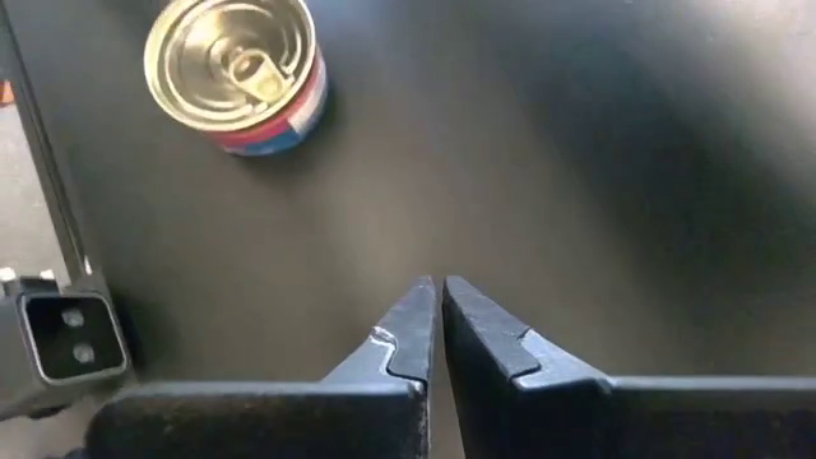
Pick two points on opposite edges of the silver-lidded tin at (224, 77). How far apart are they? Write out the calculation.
True span ≈ 8.0 cm
Edge pixels: (147, 77), (313, 77)
Span in the image = 313 - 147 = 166 px
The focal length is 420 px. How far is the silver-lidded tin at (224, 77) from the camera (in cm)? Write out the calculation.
Distance = focal length · true span / span in the image = 420 · 8.0 / 166 = 20.2 cm
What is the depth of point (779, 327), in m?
0.198
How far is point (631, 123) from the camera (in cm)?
22.6
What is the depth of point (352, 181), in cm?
23.3
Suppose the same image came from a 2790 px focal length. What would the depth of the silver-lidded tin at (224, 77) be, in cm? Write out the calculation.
Distance = focal length · true span / span in the image = 2790 · 8.0 / 166 = 134.5 cm
